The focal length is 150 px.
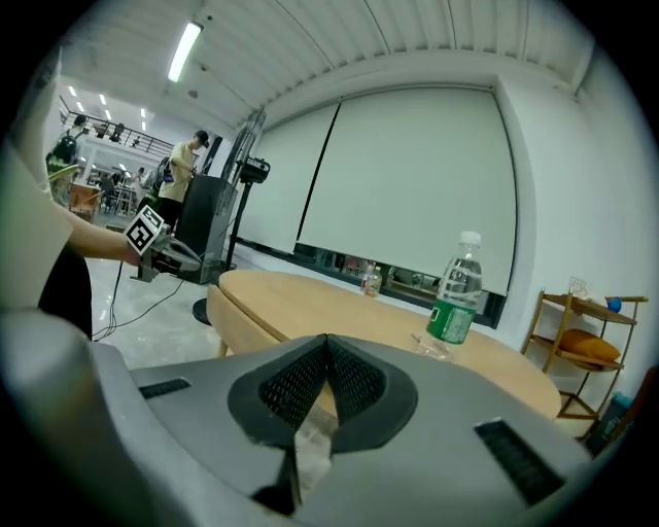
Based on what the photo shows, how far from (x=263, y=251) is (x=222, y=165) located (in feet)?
8.455

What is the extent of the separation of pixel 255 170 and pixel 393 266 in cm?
113.2

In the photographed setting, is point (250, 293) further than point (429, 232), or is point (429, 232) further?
point (429, 232)

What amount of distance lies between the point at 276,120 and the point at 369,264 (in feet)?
9.110

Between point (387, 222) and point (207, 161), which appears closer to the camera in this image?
point (387, 222)

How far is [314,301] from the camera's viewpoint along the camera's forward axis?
0.431 m

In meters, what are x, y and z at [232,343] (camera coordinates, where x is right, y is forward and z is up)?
(-0.220, 0.294, -0.184)

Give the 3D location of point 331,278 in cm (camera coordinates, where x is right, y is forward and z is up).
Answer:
(1.2, 137.4, -14.9)

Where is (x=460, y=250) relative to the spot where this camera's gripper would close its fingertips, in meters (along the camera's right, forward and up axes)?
(0.205, 0.088, 0.070)

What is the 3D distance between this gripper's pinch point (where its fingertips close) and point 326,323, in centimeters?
20.8

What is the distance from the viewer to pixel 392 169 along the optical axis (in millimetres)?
1077

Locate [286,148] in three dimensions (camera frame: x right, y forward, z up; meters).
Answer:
(-0.580, 1.797, 1.527)

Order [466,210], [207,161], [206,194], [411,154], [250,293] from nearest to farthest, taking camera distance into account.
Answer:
[250,293]
[466,210]
[411,154]
[206,194]
[207,161]

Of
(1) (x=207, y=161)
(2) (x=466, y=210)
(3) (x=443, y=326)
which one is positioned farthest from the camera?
(1) (x=207, y=161)

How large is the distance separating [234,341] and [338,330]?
230mm

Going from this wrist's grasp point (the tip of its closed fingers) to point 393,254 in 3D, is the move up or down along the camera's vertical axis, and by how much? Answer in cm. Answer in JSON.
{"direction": "up", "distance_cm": 10.1}

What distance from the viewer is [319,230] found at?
1.384m

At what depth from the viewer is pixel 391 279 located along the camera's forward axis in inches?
45.57

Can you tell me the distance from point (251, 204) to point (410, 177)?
203.4cm

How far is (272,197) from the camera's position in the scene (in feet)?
5.932

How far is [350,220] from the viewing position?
4.044 ft

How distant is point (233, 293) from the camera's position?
0.318 meters

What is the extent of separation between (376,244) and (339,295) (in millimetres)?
678

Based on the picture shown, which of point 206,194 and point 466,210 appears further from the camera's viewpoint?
point 206,194

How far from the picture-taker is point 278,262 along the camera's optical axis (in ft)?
5.351

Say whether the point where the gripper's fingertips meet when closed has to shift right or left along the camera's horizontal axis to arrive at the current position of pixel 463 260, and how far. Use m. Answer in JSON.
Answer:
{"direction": "right", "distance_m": 0.198}

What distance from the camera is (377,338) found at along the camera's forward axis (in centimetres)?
28.0
